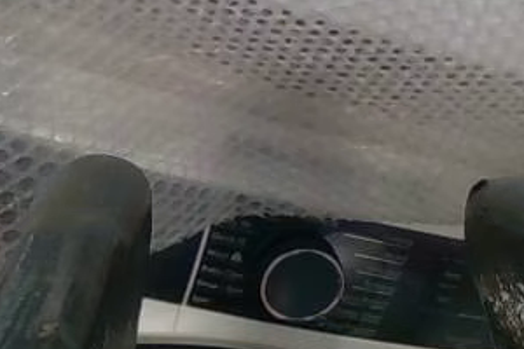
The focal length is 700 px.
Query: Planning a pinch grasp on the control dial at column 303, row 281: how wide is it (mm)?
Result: Roughly 48 mm.
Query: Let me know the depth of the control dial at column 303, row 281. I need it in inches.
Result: The depth is 16.0 in.
